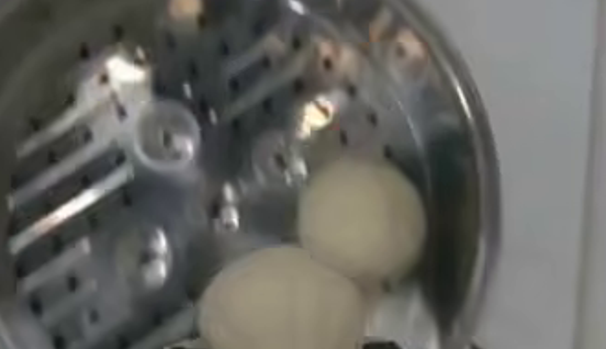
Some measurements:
Input: If you stretched a string from the point at x=397, y=313 straight to the point at x=584, y=94, how long would it be? I need it in metres. Just the number.
Output: 0.342
Input: Check whether the distance from the camera to the point at x=114, y=89 is below 0.5 m. Answer yes or no.
Output: Yes.
Input: distance camera the point at x=594, y=333
I need it in metres. Just the number.
Output: 0.536
Input: So how far away from us is the point at x=384, y=245 in this picture? I need it in metres. Just the number.
Output: 0.333
